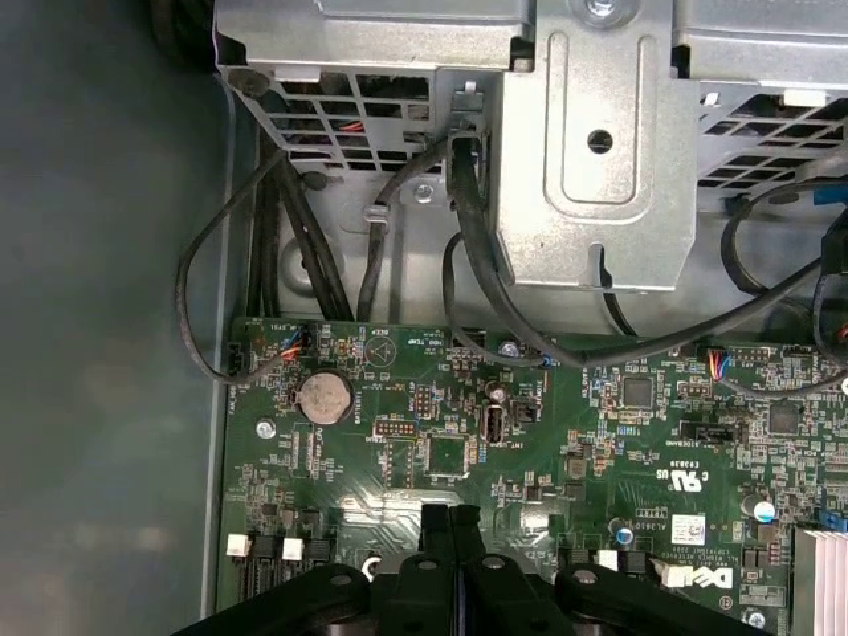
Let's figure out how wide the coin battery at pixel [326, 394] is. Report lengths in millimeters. 23
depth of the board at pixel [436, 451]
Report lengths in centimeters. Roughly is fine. 21
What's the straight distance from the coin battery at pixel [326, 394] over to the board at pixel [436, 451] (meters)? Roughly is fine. 0.05
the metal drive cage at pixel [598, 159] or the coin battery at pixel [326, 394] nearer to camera metal drive cage
